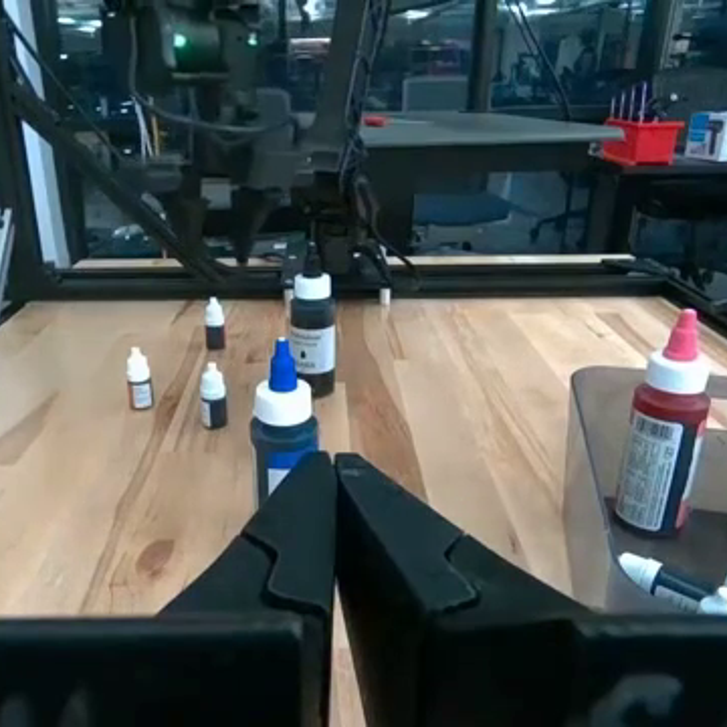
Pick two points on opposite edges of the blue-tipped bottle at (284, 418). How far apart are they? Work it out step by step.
Real span ≈ 3.0 cm
Edges: (252, 422), (314, 416)
Span in pixels = √((314 − 252)² + (422 − 416)²) = 62 px
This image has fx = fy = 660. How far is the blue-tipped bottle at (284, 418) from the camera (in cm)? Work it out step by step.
Distance from the camera = focal length × real span ÷ span in pixels = 660 × 3.0 ÷ 62 = 31.9 cm
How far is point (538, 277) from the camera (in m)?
0.761
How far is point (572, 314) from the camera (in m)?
0.689
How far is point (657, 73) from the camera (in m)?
2.568
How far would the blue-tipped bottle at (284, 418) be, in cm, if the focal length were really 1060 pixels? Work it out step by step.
Distance from the camera = focal length × real span ÷ span in pixels = 1060 × 3.0 ÷ 62 = 51.3 cm
